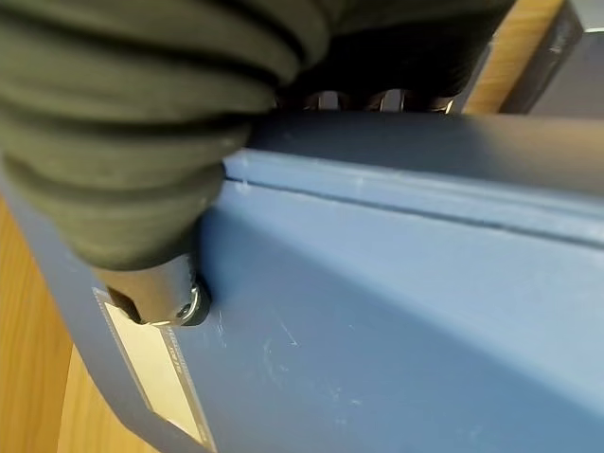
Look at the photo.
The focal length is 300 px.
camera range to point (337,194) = 2.6 inches
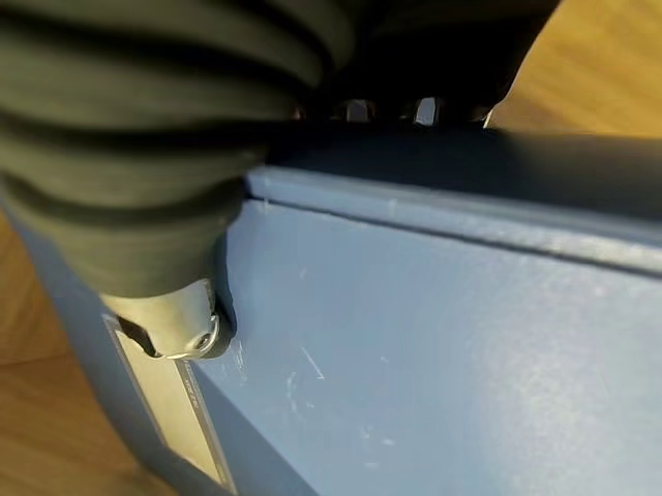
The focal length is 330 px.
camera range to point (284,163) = 2.5 inches
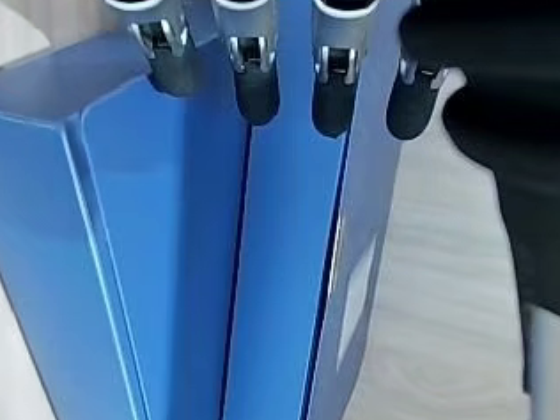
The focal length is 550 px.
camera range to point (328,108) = 6.1 inches
